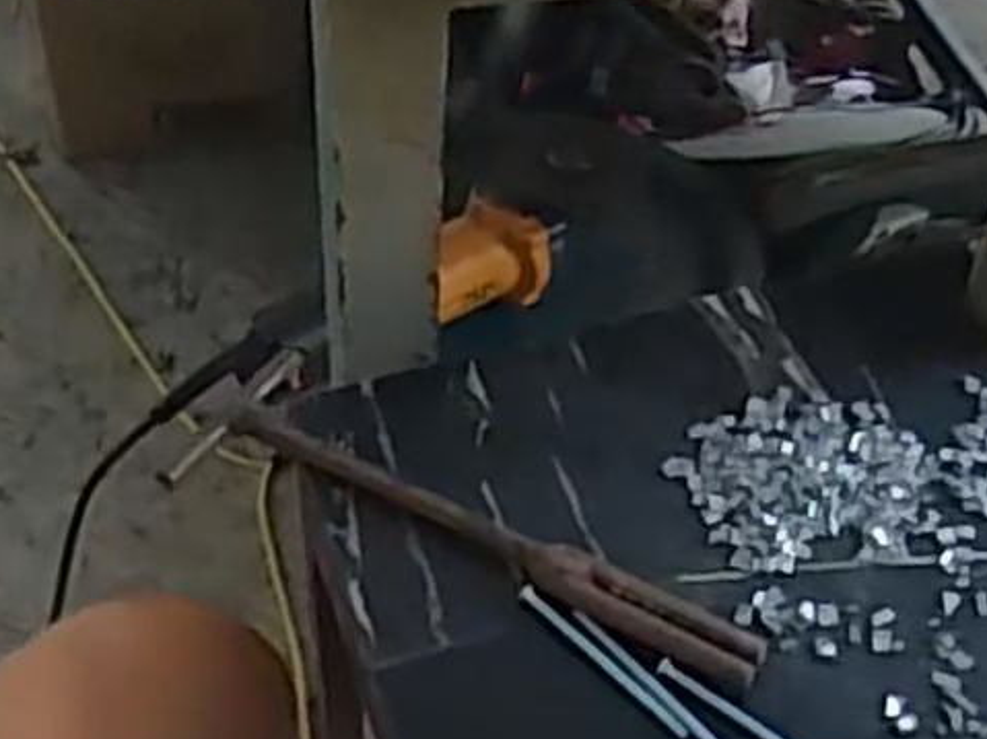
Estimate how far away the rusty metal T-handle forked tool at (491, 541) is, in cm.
54.1
